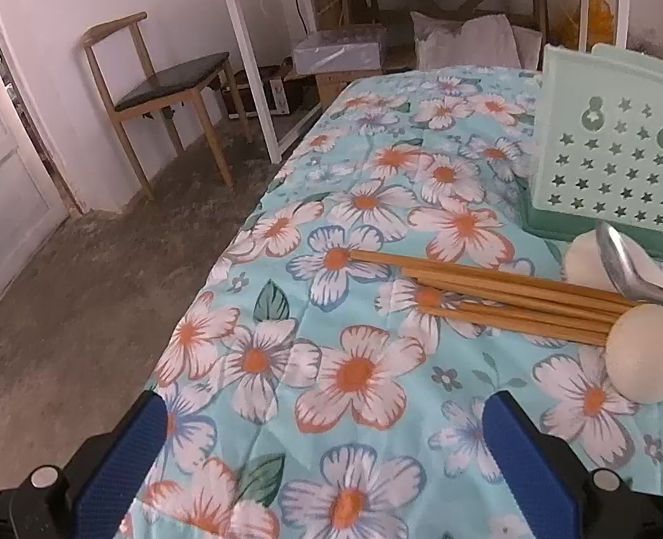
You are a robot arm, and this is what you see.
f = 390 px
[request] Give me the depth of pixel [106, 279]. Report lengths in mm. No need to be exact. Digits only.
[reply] 1104
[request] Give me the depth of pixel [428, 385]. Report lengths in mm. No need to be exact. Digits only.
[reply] 190
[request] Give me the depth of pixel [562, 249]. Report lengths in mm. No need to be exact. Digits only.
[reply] 241
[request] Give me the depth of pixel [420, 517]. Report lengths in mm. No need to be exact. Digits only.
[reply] 146
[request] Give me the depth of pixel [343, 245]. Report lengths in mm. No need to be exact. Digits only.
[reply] 267
